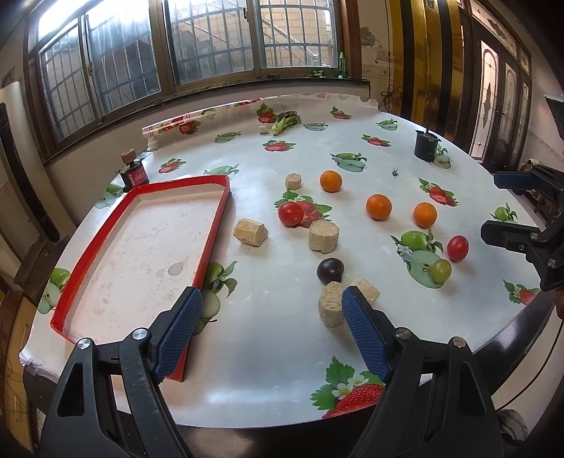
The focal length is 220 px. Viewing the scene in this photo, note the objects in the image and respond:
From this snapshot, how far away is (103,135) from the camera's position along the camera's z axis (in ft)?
3.785

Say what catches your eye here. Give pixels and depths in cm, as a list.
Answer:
- small red jar (133, 172): 38.8 cm
- dark plum (330, 270): 19.9 cm
- black pot (427, 145): 38.2 cm
- empty red tray (208, 240): 23.2 cm

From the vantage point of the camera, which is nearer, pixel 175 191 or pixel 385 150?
pixel 175 191

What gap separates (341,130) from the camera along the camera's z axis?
1.839 feet

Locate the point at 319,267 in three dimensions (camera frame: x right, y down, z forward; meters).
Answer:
(0.048, 0.036, 0.208)

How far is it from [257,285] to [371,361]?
0.158 metres

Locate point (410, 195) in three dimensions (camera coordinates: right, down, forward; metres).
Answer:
(0.237, -0.061, 0.309)

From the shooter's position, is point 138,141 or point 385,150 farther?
point 138,141

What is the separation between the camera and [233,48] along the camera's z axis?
111.8 cm

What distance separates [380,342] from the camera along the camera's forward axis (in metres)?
0.068

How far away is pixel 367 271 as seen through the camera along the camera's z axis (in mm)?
215

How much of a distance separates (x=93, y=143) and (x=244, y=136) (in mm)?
1485

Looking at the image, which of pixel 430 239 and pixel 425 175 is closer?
pixel 430 239

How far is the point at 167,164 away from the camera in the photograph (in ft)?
1.647

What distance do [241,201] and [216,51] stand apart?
59.14 inches

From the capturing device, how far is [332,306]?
0.158 metres

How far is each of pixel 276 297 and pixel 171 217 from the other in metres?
0.214

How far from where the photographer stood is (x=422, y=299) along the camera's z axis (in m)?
0.179
